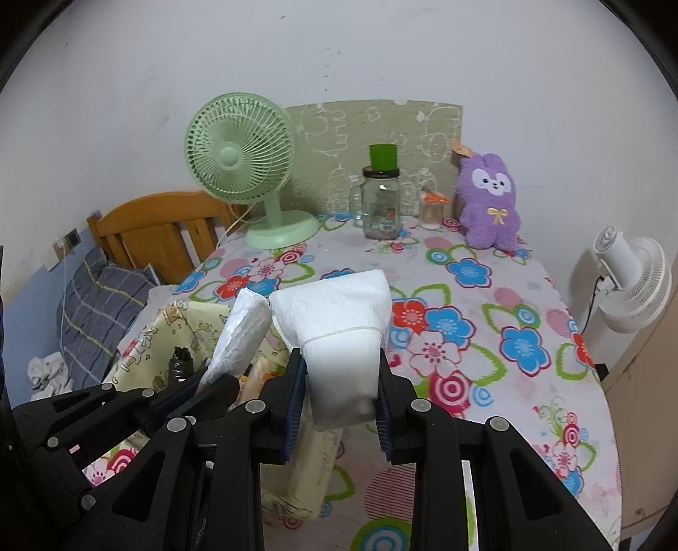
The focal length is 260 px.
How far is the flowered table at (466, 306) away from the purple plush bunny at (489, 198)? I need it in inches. 9.8 inches
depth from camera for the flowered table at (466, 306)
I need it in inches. 13.6 inches
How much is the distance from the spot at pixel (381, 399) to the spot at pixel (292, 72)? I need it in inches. 25.9 inches
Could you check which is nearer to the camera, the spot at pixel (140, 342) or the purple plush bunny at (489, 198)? the spot at pixel (140, 342)
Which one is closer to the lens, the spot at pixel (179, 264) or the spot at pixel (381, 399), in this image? the spot at pixel (381, 399)
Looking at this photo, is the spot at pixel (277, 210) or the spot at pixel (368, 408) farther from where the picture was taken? the spot at pixel (277, 210)
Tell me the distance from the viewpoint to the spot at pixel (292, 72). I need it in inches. 17.4 inches
